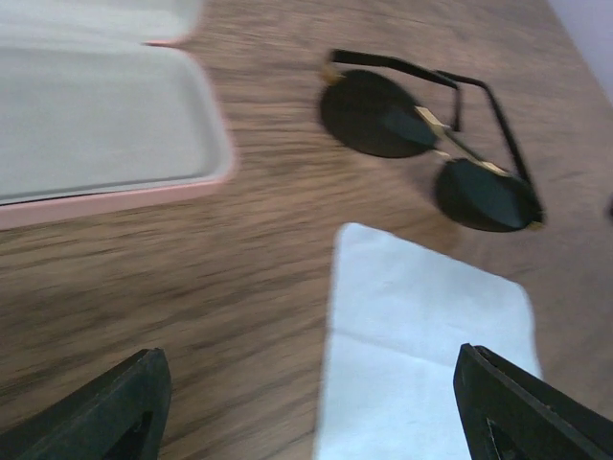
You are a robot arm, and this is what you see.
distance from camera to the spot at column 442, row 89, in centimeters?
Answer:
Approximately 28.8 cm.
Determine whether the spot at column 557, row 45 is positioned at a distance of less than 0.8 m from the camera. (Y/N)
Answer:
Y.
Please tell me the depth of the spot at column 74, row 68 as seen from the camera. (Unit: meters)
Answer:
Approximately 0.149 m.
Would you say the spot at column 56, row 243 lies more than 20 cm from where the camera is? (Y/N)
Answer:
N.
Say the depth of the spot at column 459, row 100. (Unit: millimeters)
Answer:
Approximately 289 mm.
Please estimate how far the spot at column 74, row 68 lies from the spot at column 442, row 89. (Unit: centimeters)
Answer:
Approximately 24.5 cm.
